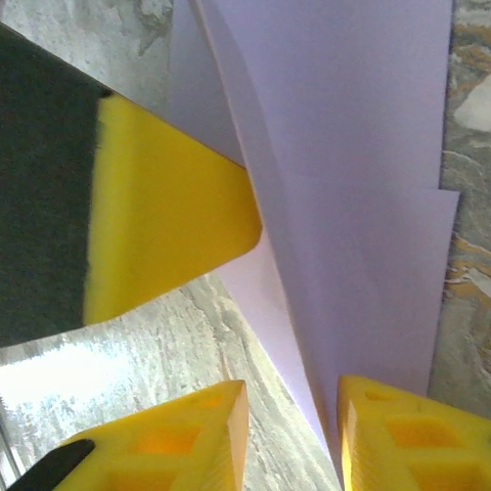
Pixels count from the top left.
The paper at (333, 84) lies ahead of the gripper tips, along the gripper axis, by 0.044 m.
For pointing at the paper at (333, 84), the required shift in the wrist image is up.
The horizontal offset in the image from the tool tip to the paper at (333, 84) is 0.011 m to the right.
